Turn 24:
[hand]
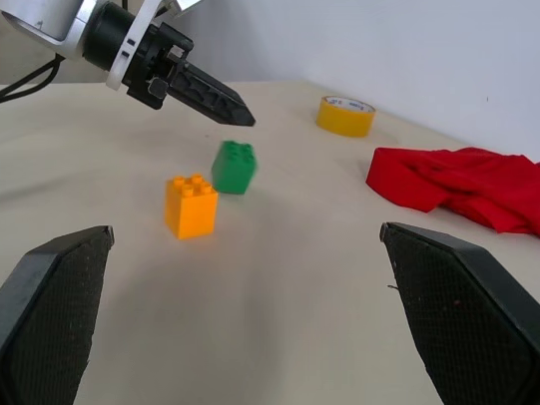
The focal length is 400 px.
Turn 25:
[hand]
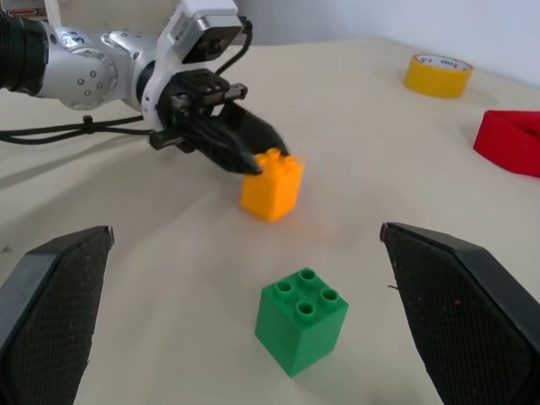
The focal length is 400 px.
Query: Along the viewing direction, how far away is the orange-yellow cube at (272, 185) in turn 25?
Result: Around 28.5 cm
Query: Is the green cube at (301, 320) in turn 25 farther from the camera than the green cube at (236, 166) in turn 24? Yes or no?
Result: No
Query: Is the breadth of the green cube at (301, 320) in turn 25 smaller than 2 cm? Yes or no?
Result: No
